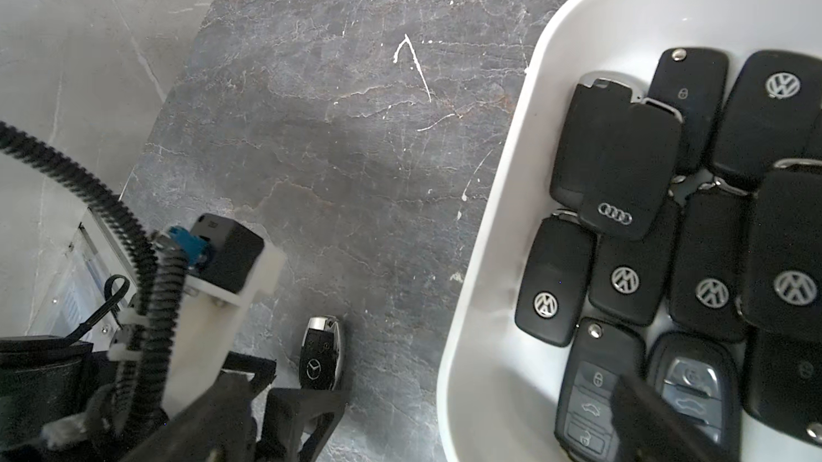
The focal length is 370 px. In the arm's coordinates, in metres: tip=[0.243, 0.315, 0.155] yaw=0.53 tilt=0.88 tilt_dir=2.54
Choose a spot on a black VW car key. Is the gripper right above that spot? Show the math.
Black VW car key: pixel (561, 252)
Where the gripper would land: (545, 346)
Offset right in the image ≈ 0.013 m
Offset up in the image ≈ 0.047 m
Image right, in the arm's axes = (cos(yaw), sin(yaw)) = (cos(0.53), sin(0.53)) = (0.863, 0.506)
Image up, in the arm's axes = (-sin(yaw), cos(yaw)) = (-0.506, 0.863)
Move = offset right × image right + offset up × image up = 0.013 × (0.863, 0.506) + 0.047 × (-0.506, 0.863) = (-0.013, 0.047) m
Goal = tip + move = (0.243, 0.315) + (-0.013, 0.047) = (0.230, 0.362) m
Length of the move = √((-0.013)² + 0.047²) = 0.049 m
Lined up (within 0.02 m)? 0.049 ≥ 0.02, so no
